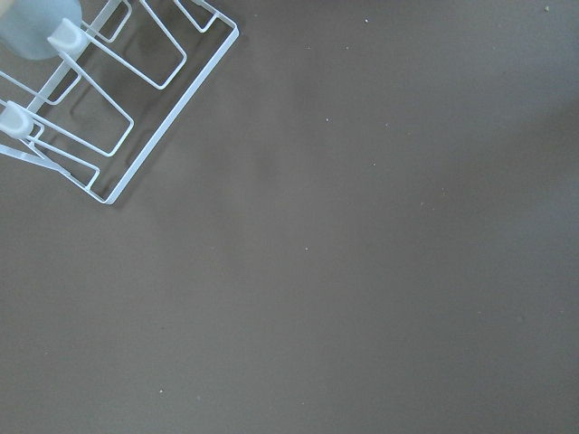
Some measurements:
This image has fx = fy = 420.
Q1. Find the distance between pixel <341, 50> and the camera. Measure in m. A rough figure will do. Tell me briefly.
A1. Pixel <341, 50> appears at a camera distance of 0.43 metres.

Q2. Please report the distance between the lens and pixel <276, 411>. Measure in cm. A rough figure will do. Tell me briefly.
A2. The camera sees pixel <276, 411> at a depth of 41 centimetres.

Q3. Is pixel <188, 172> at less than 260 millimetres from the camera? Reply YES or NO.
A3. NO

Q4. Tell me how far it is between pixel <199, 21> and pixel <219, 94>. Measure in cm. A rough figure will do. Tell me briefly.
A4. A straight line from pixel <199, 21> to pixel <219, 94> would be 8 centimetres long.

